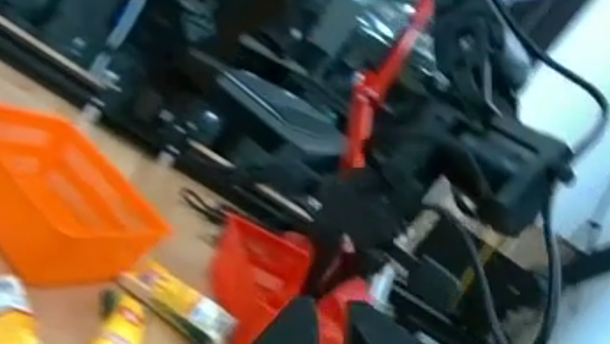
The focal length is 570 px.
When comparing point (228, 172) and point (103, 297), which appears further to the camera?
point (228, 172)

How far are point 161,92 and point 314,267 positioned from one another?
403 millimetres

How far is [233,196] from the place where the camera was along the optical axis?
810mm

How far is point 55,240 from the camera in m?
0.36

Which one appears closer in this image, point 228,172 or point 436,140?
point 436,140

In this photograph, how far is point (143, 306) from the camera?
0.41m

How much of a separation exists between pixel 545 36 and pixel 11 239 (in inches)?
25.92

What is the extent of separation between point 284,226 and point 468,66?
0.44m

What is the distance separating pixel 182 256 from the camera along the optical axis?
22.07 inches

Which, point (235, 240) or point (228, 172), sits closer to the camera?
point (235, 240)

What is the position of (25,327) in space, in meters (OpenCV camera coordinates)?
(-0.155, 0.086, 0.301)

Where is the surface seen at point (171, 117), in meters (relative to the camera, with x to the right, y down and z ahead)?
(-0.183, -0.074, 0.784)

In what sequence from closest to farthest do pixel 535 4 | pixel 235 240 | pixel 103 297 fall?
pixel 103 297
pixel 235 240
pixel 535 4

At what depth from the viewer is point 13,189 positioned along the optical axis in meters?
0.38

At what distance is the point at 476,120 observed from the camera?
0.43 m

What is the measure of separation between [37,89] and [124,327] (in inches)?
17.76

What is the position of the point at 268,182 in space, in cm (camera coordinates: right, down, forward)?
(-5.4, 1.7, 83.8)

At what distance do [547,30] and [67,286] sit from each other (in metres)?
0.64

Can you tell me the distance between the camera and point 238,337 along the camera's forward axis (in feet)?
1.49

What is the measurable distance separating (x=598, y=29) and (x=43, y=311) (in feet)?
11.09

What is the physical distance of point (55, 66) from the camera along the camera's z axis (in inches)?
28.78

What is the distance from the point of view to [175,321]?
0.41 metres

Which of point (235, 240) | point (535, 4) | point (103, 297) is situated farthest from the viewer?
point (535, 4)
